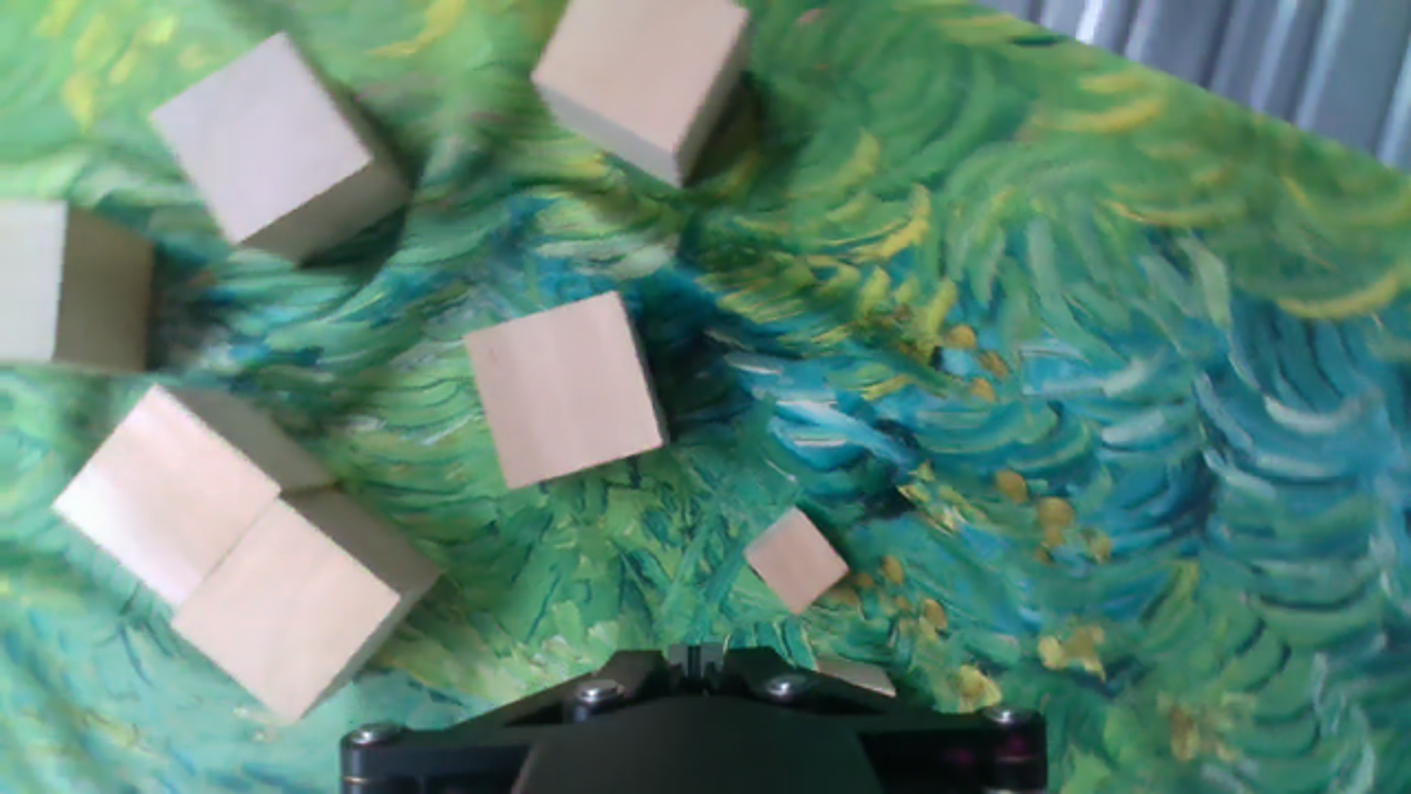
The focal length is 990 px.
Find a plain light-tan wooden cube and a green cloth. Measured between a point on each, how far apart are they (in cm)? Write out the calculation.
Plain light-tan wooden cube: at (281, 155), depth ~ 35.6 cm
Green cloth: at (1010, 283), depth ~ 41.6 cm
Difference across the image ~ 28.1 cm
Depth difference = 41.6 - 35.6 = 6.0 cm
Straight-line distance = sqrt(difference across the image**2 + depth difference**2) = sqrt(28.1**2 + 6.0**2) = 28.7 cm
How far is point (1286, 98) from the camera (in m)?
0.423
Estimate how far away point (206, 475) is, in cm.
35.1
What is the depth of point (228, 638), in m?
0.350
